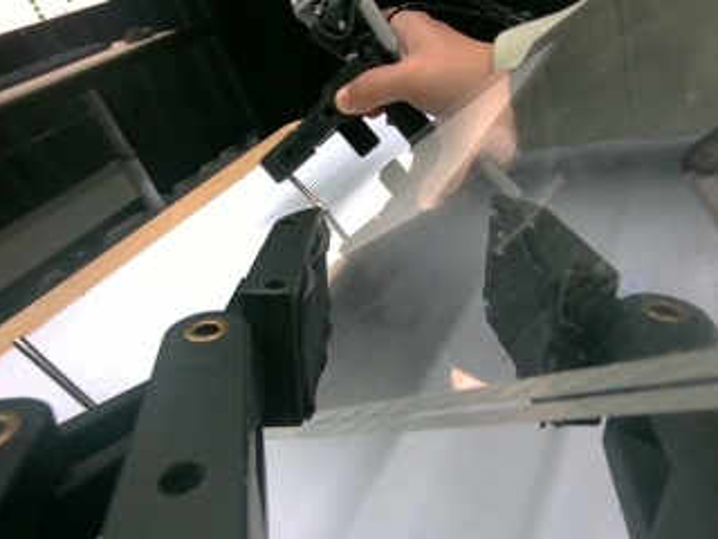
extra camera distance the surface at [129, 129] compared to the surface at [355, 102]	1839 mm
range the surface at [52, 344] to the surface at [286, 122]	1274 mm
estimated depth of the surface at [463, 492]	194 mm
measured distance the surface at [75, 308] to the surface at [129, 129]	2028 mm
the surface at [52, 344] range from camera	374 mm
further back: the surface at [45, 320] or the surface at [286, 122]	the surface at [286, 122]
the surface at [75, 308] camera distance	410 mm
